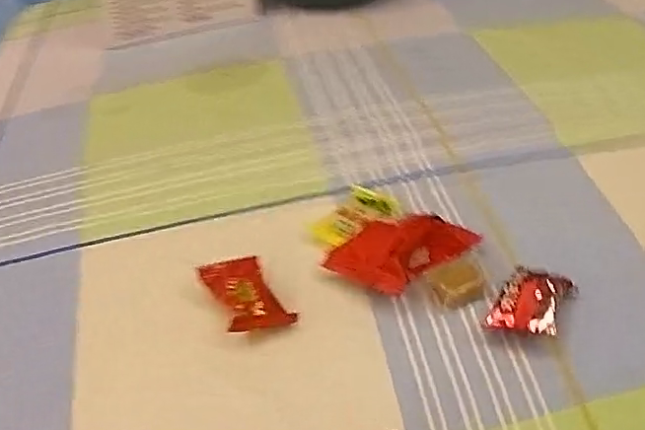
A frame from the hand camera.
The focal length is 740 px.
If a crop mistakenly cut the brown caramel out of the photo, which half was kept, left or right? -> left
To reach the brown caramel from the image centre, should the gripper move towards or away from the image's left edge? -> away from
A crop window is centered on the dark red candy located at (528, 303). To re-center it on the larger red packet located at (399, 252), which way should it slide, right or left? -> left
